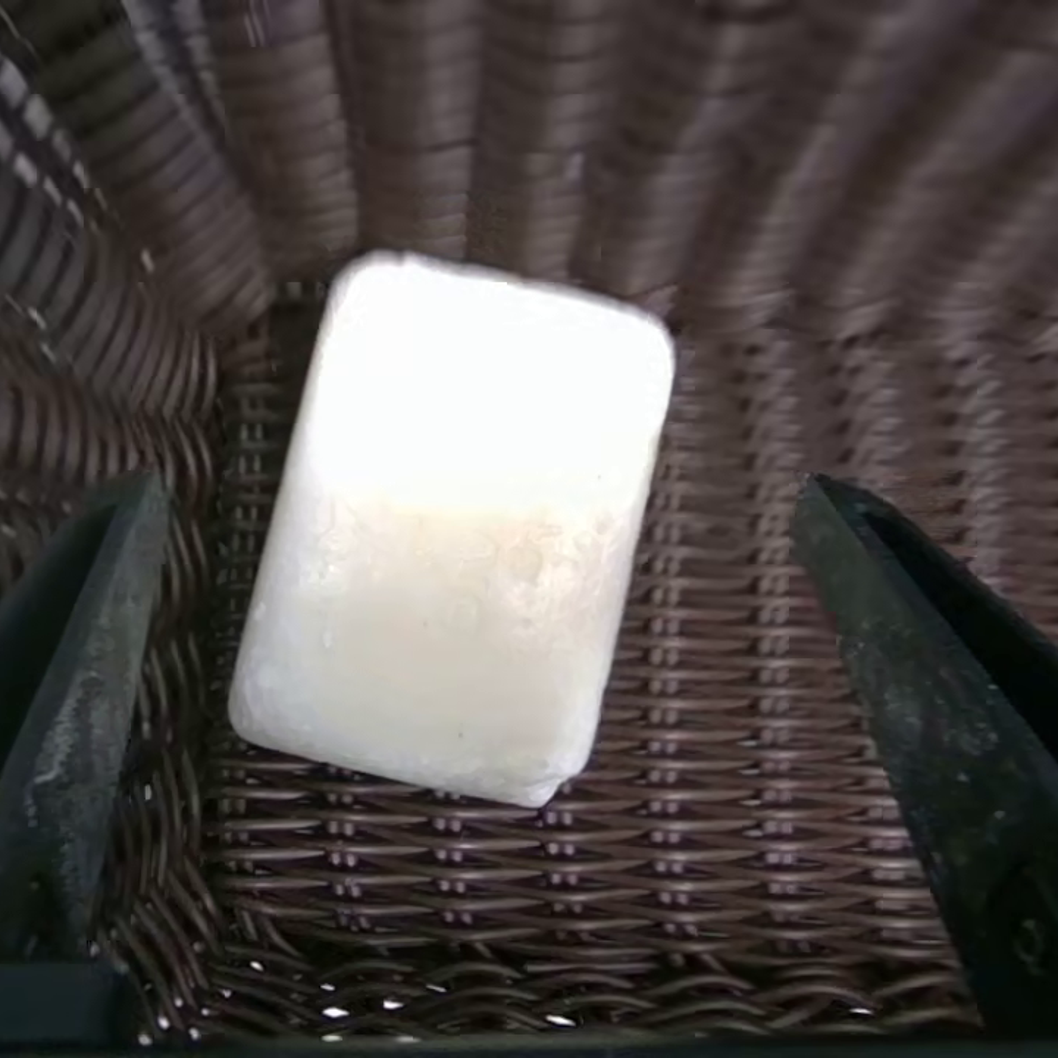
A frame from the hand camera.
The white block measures 6.0 centimetres across.
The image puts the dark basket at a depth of 18.1 centimetres.
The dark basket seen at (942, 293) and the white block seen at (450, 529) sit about 10.9 centimetres from each other.
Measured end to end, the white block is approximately 8.6 centimetres.
